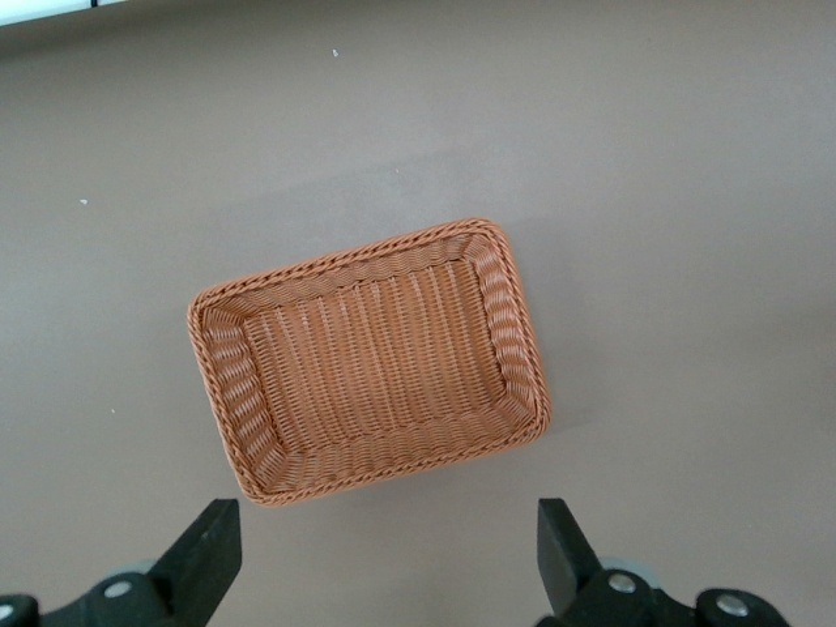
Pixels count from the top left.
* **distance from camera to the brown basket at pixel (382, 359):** 58.0 centimetres
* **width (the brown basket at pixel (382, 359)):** 24.0 centimetres
